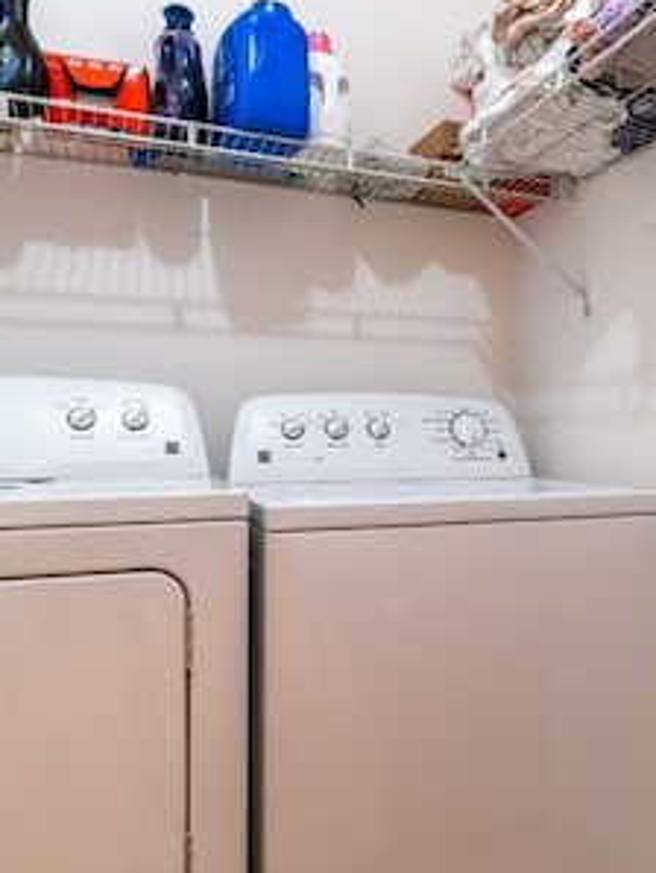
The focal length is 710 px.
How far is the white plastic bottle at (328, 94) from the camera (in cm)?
153.5
